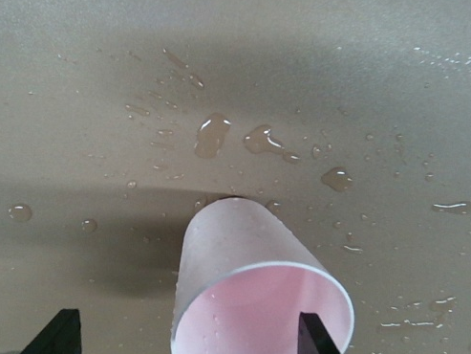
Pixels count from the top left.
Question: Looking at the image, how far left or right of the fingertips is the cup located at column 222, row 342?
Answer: Looks like 1.5 cm to the right.

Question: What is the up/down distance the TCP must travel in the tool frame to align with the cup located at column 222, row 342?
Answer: Target offset 1.8 cm down.

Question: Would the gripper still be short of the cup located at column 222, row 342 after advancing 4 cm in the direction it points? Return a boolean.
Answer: False

